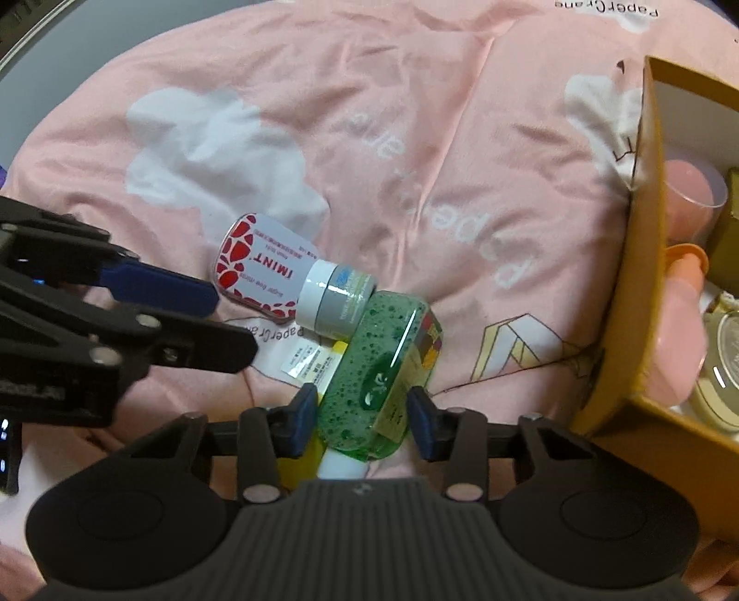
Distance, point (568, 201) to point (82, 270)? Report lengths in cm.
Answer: 25.4
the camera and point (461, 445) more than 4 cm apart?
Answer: yes
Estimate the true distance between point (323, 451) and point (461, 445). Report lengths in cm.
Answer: 8.9
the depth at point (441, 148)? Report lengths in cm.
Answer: 20.9
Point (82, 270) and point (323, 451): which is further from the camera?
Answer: point (323, 451)
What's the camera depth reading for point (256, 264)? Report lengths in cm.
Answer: 18.1
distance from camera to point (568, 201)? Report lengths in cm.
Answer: 17.7
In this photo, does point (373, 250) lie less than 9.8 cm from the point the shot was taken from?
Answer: no
